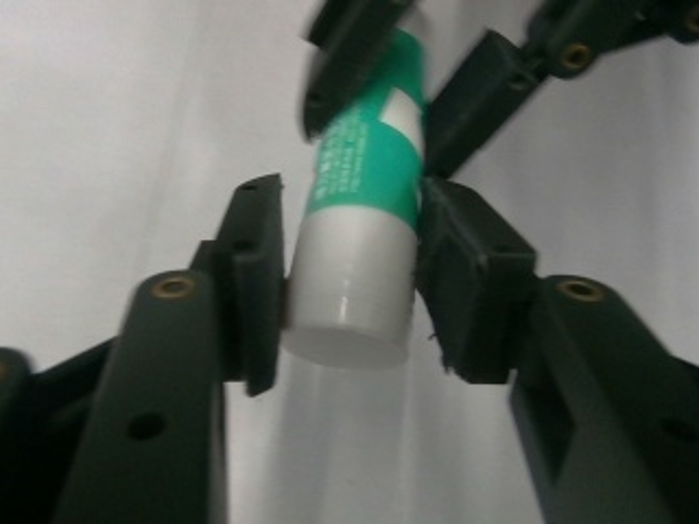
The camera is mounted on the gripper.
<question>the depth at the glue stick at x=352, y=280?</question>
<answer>0.077 metres.</answer>
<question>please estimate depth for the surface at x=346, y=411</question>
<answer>0.146 metres.</answer>
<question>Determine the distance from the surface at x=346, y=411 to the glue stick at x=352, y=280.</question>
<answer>0.082 metres.</answer>
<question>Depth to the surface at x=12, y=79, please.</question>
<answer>0.151 metres.</answer>
